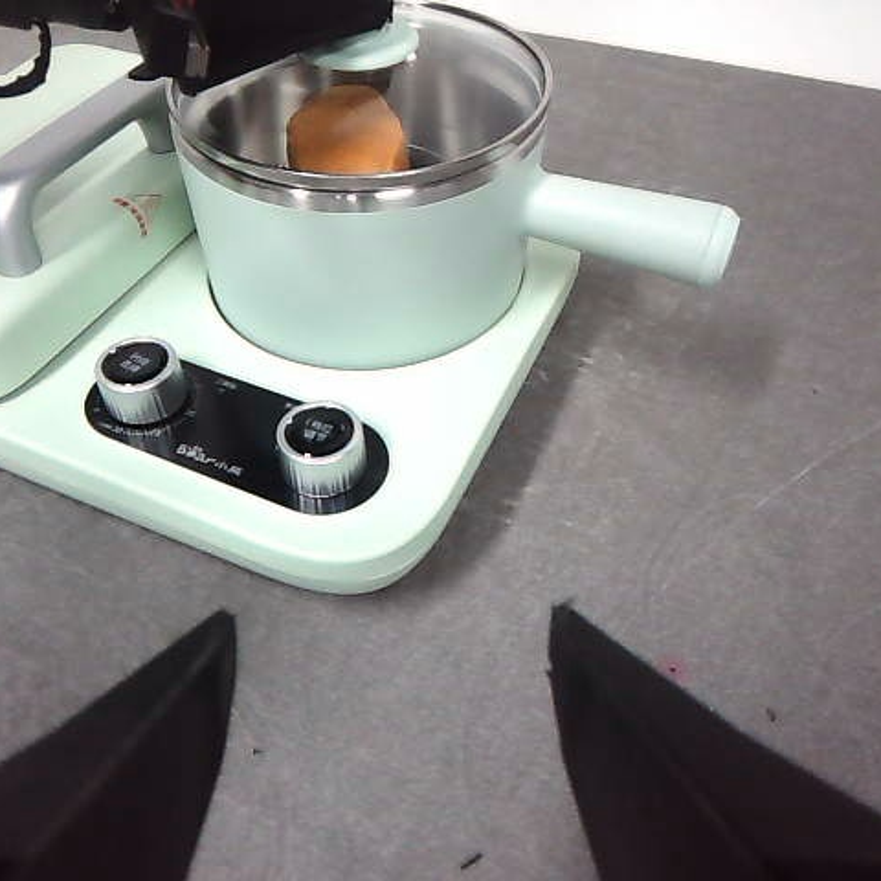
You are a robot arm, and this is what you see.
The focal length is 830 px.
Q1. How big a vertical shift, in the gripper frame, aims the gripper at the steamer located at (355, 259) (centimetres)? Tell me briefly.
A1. A correction of 2 centimeters up.

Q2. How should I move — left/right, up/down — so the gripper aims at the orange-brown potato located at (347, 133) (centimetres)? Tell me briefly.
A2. Roughly 2 centimeters to the left and 7 centimeters up.

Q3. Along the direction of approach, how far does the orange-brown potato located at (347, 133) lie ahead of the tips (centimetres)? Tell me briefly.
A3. 25 centimeters forward.

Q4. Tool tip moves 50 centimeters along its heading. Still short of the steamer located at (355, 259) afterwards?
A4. no

